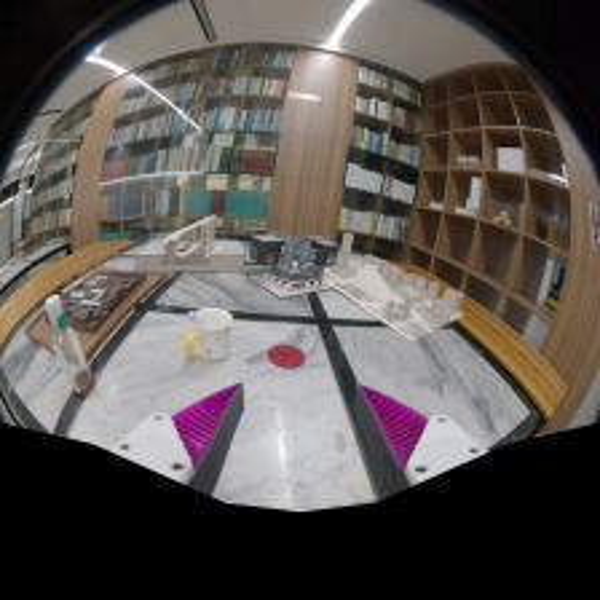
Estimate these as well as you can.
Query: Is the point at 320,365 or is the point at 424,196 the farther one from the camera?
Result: The point at 424,196.
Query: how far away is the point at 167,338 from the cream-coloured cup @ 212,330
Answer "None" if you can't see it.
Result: 185 millimetres.
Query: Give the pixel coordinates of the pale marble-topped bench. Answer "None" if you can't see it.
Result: 322,376
